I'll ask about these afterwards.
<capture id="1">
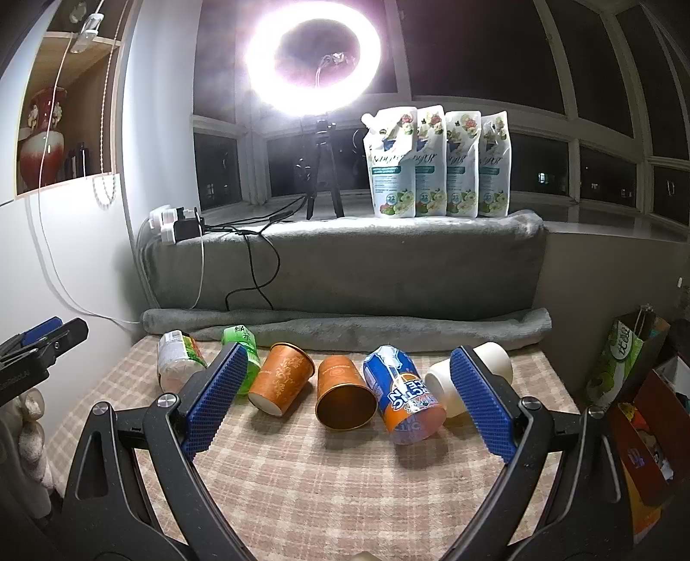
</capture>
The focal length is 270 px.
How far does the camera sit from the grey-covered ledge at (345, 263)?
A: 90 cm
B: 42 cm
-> B: 42 cm
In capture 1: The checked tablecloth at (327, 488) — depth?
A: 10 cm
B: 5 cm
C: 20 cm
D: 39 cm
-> C: 20 cm
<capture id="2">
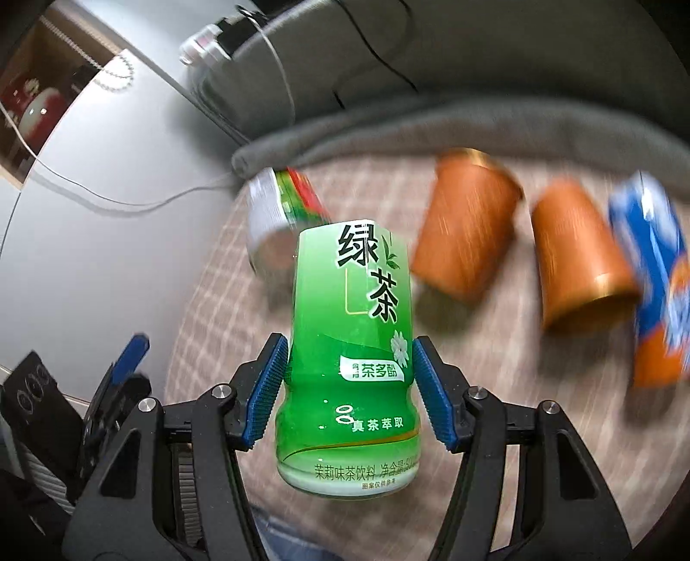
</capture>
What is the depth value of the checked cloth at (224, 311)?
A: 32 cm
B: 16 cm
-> A: 32 cm
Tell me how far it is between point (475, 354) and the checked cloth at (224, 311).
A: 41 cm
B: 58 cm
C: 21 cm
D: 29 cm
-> D: 29 cm
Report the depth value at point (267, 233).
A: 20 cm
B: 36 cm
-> A: 20 cm
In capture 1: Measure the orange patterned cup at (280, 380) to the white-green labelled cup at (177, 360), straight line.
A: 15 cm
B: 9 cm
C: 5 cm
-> A: 15 cm
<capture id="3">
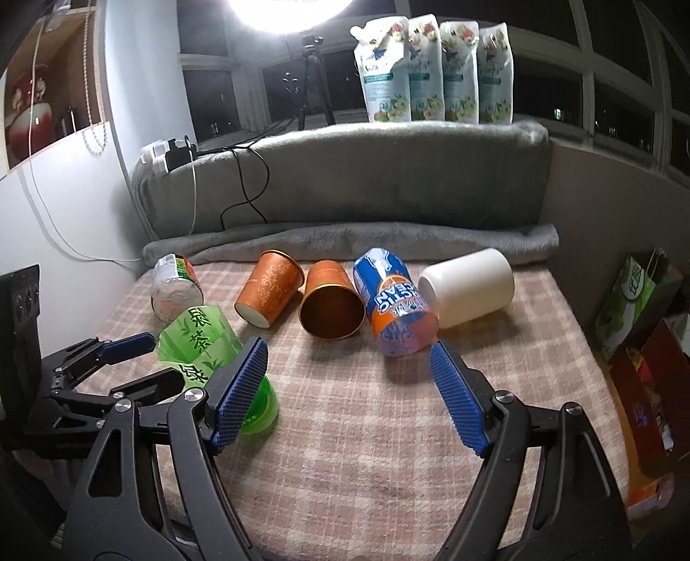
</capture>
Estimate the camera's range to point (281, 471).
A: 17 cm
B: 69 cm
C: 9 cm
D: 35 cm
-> A: 17 cm
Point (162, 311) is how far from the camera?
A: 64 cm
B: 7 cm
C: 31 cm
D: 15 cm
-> C: 31 cm
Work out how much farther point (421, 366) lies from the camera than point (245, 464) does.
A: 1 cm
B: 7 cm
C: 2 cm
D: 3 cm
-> B: 7 cm
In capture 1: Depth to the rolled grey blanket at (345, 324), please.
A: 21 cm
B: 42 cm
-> B: 42 cm
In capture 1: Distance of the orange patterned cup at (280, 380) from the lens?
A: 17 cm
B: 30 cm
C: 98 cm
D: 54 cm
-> B: 30 cm
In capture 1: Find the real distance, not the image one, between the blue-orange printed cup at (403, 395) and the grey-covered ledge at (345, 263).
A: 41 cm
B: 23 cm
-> B: 23 cm
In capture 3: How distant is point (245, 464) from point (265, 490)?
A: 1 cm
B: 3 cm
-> B: 3 cm
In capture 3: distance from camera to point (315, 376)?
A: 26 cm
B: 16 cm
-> A: 26 cm
